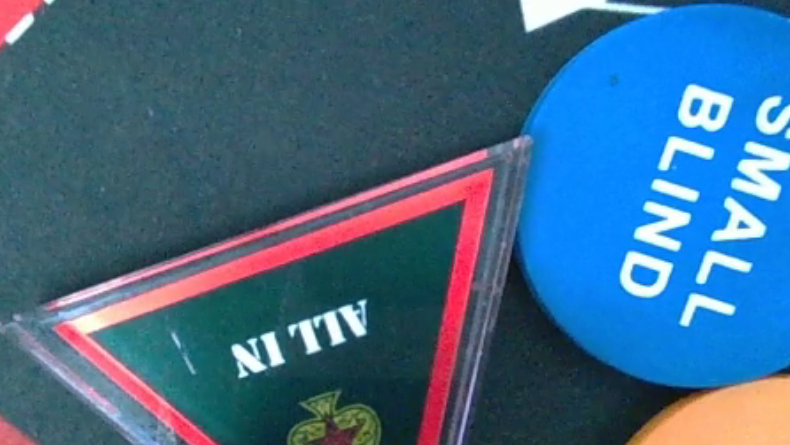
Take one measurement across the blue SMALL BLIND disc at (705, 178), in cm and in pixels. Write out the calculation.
Actual size ≈ 4.9 cm
Opposite edges: (705, 6), (705, 387)
Apparent size = 387 - 6 = 381 px
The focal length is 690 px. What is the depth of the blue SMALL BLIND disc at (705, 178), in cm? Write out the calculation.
Distance = focal length · actual size / apparent size = 690 · 4.9 / 381 = 8.9 cm
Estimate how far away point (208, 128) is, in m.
0.093
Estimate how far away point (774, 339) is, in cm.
8.9
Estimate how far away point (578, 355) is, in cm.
9.4
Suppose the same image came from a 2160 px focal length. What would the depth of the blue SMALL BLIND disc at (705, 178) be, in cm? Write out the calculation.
Distance = focal length · actual size / apparent size = 2160 · 4.9 / 381 = 27.8 cm
